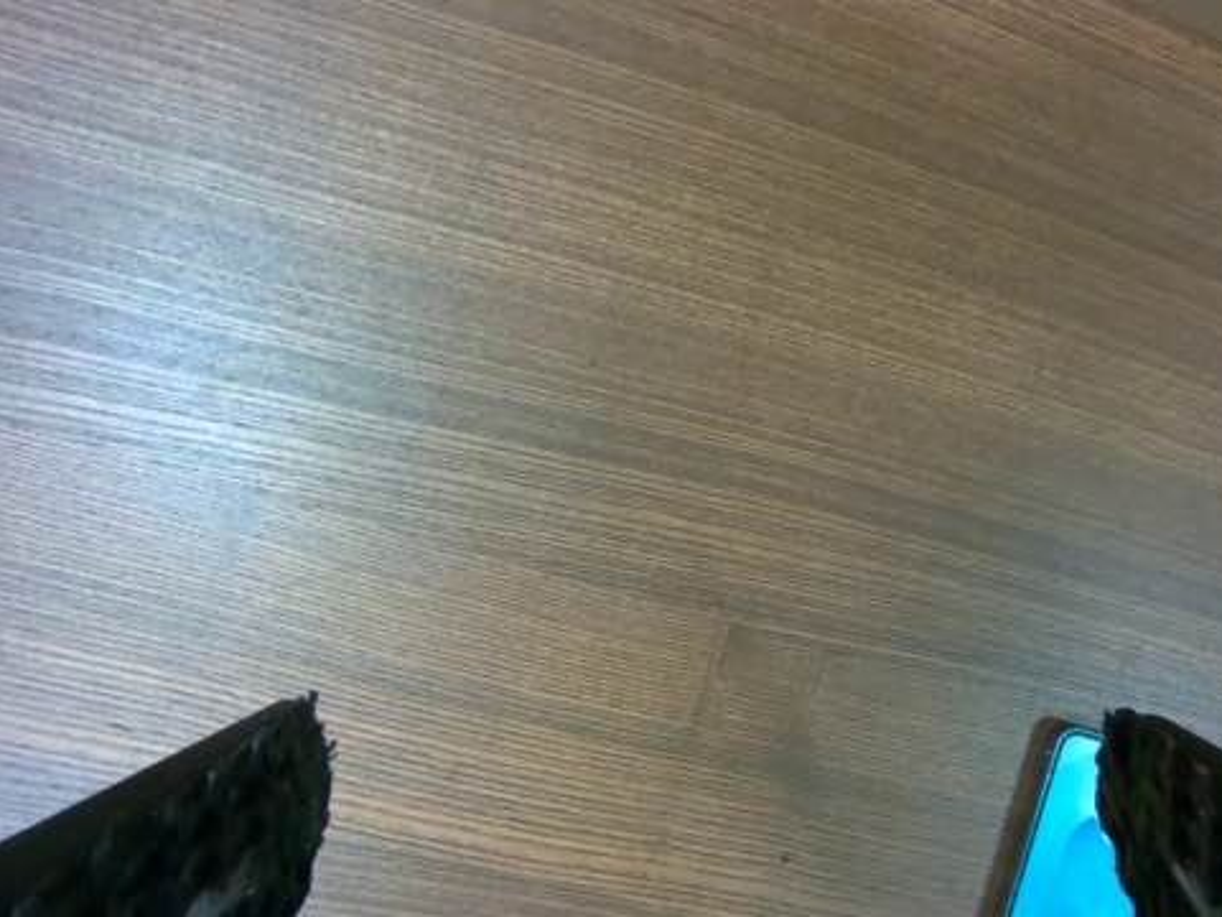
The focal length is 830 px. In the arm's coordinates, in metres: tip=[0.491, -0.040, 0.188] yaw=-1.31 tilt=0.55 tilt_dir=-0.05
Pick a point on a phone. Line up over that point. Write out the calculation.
Phone: pixel (1052, 867)
Going straight down, the gripper lands at: (623, 591)
Offset right in the image ≈ 0.165 m
Offset up in the image ≈ -0.107 m
Image right, in the arm's axes = (cos(yaw), sin(yaw)) = (cos(-1.31), sin(-1.31)) = (0.258, -0.966)
Image up, in the arm's axes = (-sin(yaw), cos(yaw)) = (0.966, 0.258)
Move = offset right × image right + offset up × image up = 0.165 × (0.258, -0.966) + (-0.107) × (0.966, 0.258) = (-0.061, -0.187) m
Goal = tip + move = (0.491, -0.040) + (-0.061, -0.187) = (0.430, -0.227) m
Length of the move = √((-0.061)² + (-0.187)²) = 0.197 m
Already lined up (within 0.02 m)? 0.197 ≥ 0.02, so no
